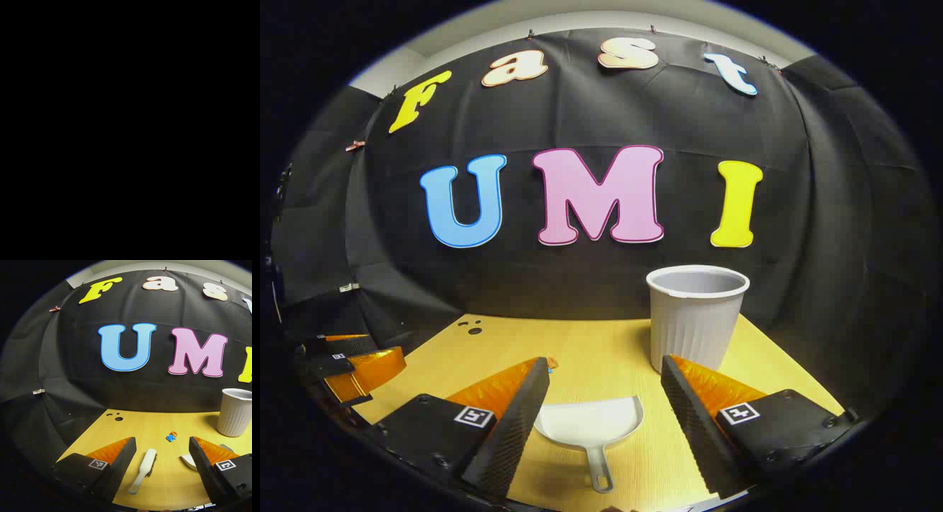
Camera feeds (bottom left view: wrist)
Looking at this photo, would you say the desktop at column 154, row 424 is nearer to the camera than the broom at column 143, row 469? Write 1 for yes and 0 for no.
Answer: 0
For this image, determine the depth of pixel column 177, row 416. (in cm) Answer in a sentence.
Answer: Measured from the camera, pixel column 177, row 416 is 65.0 centimeters away.
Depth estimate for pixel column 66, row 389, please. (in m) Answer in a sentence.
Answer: The z-distance from the camera to pixel column 66, row 389 is 0.776 meters.
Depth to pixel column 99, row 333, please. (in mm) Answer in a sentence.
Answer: In camera coordinates, pixel column 99, row 333 has a depth of 603 millimeters.
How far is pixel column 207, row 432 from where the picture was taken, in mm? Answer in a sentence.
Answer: The range from the camera to pixel column 207, row 432 is 415 millimeters.
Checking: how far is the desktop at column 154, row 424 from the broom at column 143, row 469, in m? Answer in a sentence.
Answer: Taking depth into account, the desktop at column 154, row 424 and the broom at column 143, row 469 are 0.363 meters apart.
